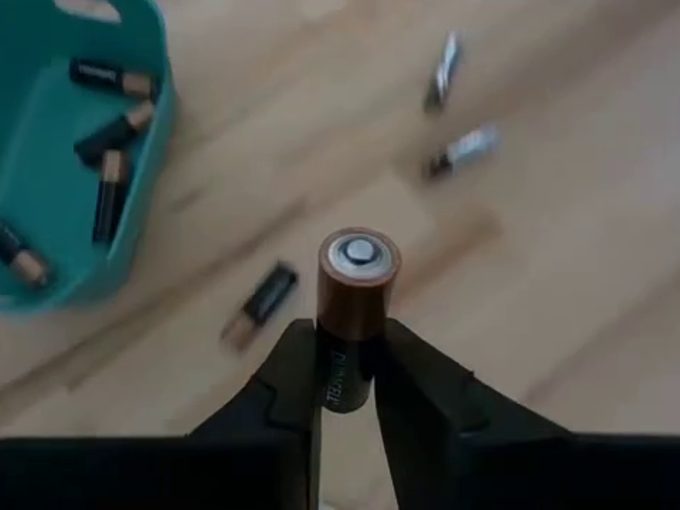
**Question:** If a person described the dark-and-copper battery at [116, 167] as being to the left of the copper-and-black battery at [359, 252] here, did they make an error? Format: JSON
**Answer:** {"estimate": "no"}

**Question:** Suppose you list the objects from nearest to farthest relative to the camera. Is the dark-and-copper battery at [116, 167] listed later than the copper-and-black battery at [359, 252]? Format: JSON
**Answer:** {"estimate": "yes"}

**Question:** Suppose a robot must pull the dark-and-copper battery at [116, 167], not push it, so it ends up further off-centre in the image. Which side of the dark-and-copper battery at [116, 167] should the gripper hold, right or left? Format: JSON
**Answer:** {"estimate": "left"}

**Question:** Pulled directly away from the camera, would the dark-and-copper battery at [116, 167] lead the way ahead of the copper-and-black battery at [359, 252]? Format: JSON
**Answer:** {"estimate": "yes"}

